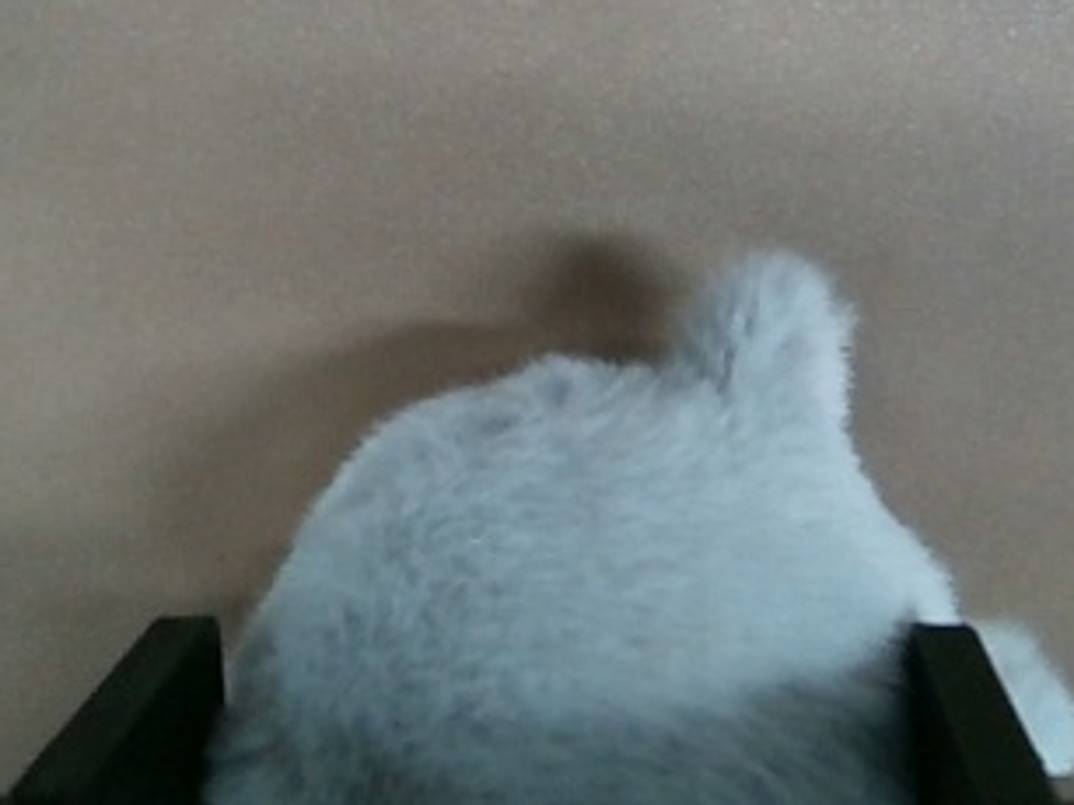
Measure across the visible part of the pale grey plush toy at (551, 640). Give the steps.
True size ≈ 7.0 cm
Edge pixels: (243, 640), (904, 640)
Size in the image = 904 - 243 = 661 px
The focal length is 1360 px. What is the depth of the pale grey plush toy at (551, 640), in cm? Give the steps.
Distance from the camera = focal length · true size / size in the image = 1360 · 7.0 / 661 = 14.4 cm
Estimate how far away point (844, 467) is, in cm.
15.6
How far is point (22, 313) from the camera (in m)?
0.160
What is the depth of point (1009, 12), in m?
0.197
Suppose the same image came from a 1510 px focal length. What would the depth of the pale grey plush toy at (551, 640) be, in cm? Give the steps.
Distance from the camera = focal length · true size / size in the image = 1510 · 7.0 / 661 = 16.0 cm
